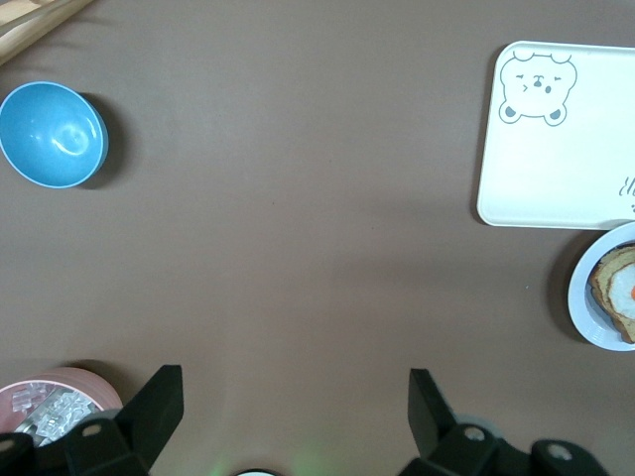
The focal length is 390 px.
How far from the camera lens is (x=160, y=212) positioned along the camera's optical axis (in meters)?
0.579

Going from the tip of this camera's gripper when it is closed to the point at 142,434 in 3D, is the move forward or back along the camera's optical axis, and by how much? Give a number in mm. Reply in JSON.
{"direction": "back", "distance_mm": 45}

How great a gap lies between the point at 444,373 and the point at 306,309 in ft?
0.875

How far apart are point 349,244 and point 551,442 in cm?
50.6

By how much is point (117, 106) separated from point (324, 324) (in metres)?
0.451

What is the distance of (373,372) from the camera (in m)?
0.652

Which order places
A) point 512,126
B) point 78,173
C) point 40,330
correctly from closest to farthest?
point 78,173 → point 512,126 → point 40,330

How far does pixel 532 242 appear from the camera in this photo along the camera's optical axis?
0.616 metres

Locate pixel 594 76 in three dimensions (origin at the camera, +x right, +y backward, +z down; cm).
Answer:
(40.4, -56.1, -24.4)

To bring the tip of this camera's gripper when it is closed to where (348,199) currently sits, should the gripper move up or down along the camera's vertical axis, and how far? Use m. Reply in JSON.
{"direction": "up", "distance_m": 0.127}

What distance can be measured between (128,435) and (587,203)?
2.286 ft

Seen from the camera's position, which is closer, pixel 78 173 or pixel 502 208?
pixel 78 173

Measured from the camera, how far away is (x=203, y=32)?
1.735 ft

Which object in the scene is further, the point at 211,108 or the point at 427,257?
the point at 427,257

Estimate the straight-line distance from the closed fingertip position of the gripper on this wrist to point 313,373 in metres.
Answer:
0.508

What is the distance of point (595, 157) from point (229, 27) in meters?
0.578

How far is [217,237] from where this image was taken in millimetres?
591

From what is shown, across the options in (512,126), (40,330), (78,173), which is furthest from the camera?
(40,330)

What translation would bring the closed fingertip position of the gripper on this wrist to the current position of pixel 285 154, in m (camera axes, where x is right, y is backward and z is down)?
(-0.042, -0.405, -0.193)

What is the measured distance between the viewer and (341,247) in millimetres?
604

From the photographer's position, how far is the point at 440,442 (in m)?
0.105

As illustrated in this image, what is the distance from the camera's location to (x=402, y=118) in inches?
22.27

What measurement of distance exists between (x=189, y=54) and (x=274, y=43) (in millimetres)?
120

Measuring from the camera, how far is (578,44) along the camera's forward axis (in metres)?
0.552

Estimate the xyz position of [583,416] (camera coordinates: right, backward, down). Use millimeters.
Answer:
(477, -691, 315)

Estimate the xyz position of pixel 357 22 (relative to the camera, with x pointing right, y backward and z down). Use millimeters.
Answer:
(52, -535, -308)

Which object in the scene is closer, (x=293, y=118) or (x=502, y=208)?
(x=293, y=118)
